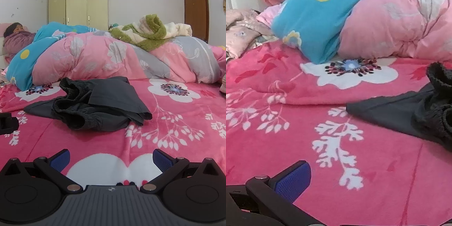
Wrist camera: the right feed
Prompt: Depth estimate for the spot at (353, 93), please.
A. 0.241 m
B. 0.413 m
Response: B.

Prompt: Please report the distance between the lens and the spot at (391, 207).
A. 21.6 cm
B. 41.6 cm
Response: A.

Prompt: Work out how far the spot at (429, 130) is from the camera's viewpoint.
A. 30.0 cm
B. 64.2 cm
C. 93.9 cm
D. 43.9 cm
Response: A.

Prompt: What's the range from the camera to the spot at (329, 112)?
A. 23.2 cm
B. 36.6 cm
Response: B.

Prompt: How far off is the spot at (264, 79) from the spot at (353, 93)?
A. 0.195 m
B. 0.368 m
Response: A.

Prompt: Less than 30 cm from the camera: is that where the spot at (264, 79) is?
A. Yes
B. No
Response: B.

